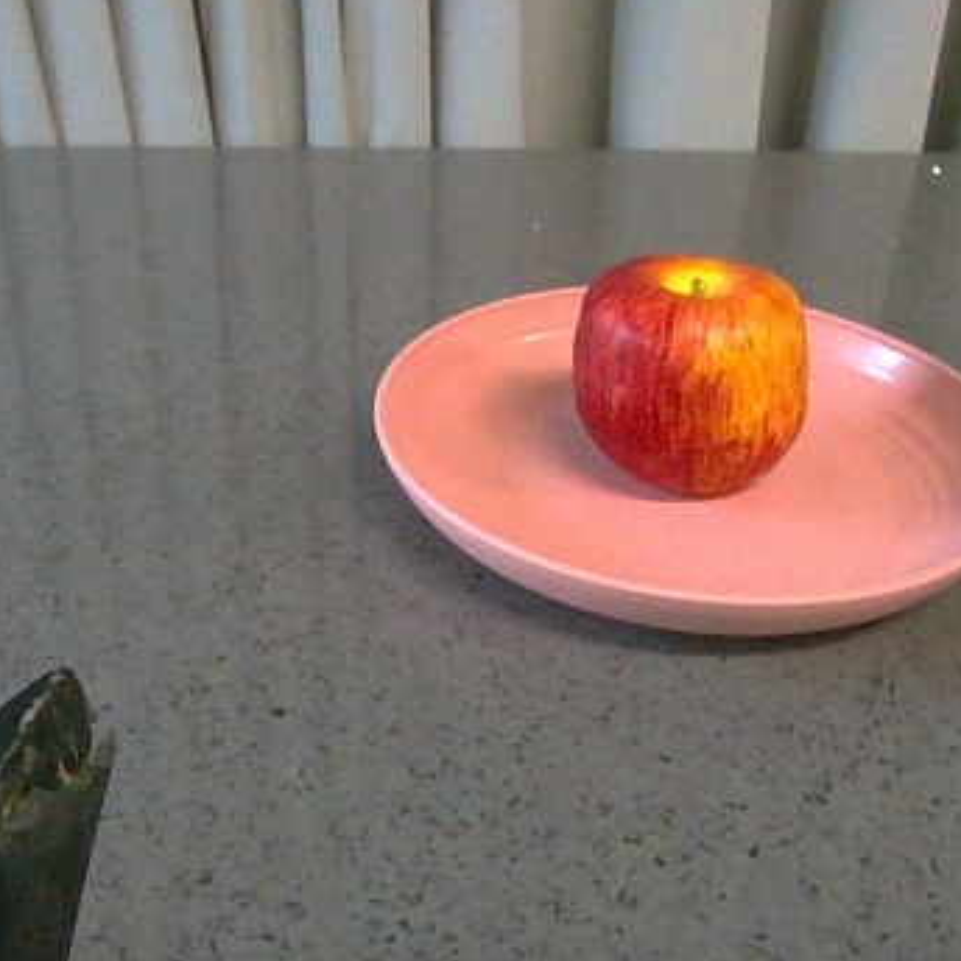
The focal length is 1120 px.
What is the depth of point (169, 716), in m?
0.26
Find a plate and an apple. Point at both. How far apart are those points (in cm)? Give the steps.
Plate: at (884, 518), depth ≈ 33.1 cm
Apple: at (694, 370), depth ≈ 30.4 cm
Gap across the image ≈ 7.6 cm
Depth gap = 33.1 - 30.4 = 2.7 cm
Total distance = √(gap across the image² + depth gap²) = √(7.6² + 2.7²) = 8.1 cm
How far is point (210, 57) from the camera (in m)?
0.69
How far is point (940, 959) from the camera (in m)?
0.21
